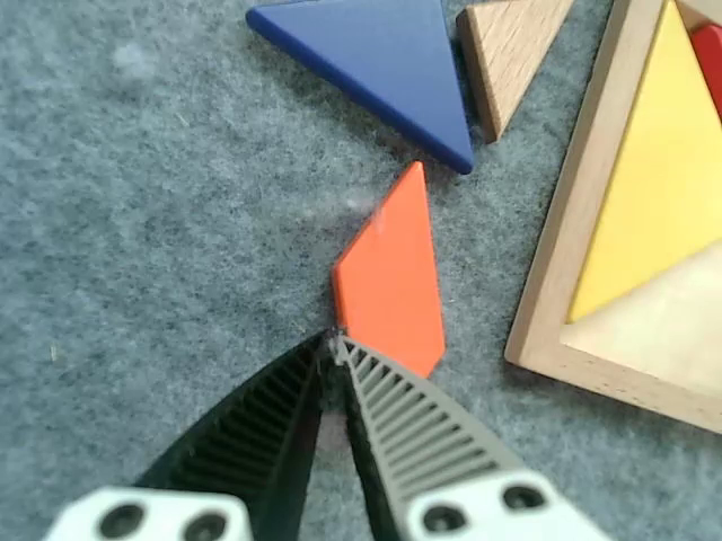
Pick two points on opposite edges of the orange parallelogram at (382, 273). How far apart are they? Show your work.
True size ≈ 2.6 cm
Edge pixels: (331, 279), (436, 267)
Size in the image = √((436 - 331)² + (279 - 267)²) = 106 px
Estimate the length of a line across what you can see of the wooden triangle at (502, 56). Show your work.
True size ≈ 2.2 cm
Edge pixels: (457, 32), (534, 73)
Size in the image = √((534 - 457)² + (73 - 32)²) = 87 px
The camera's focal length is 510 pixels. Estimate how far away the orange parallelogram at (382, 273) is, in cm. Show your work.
Depth = focal length · true size / size in the image = 510 · 2.6 / 106 = 12.5 cm
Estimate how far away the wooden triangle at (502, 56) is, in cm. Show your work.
Depth = focal length · true size / size in the image = 510 · 2.2 / 87 = 12.9 cm
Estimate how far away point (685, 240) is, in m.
0.14
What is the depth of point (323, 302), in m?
0.13
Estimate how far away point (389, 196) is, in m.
0.12
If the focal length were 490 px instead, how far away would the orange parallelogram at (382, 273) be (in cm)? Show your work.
Depth = focal length · true size / size in the image = 490 · 2.6 / 106 = 12.0 cm
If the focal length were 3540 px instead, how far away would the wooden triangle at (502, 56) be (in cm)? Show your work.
Depth = focal length · true size / size in the image = 3540 · 2.2 / 87 = 89.5 cm
